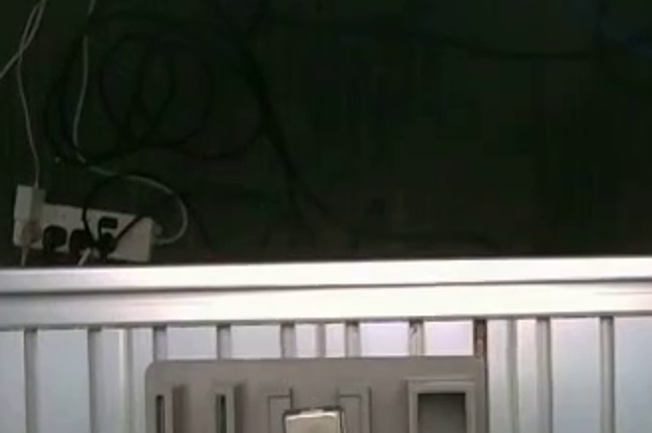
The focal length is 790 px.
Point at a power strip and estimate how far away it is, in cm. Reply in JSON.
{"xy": [52, 227], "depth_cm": 128.1}
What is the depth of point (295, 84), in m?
1.314
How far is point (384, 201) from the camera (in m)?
1.321
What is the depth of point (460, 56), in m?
1.319
